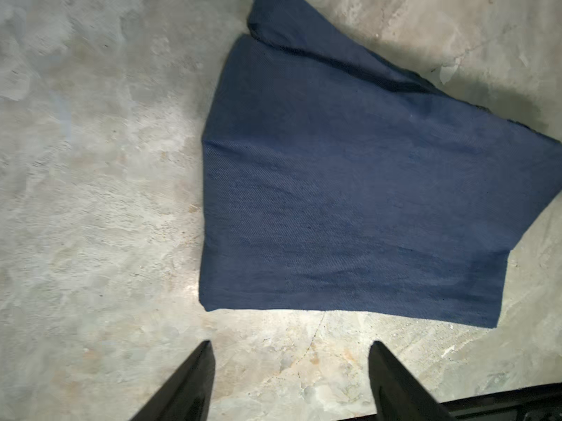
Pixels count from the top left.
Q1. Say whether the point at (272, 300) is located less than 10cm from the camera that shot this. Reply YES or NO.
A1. NO

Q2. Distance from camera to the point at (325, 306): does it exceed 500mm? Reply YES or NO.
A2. NO

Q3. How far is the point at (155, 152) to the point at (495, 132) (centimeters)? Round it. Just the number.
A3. 30

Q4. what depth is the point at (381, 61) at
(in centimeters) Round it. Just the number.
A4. 20

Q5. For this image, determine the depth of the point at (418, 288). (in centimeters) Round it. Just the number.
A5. 25

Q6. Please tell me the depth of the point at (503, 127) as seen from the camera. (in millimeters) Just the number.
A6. 206

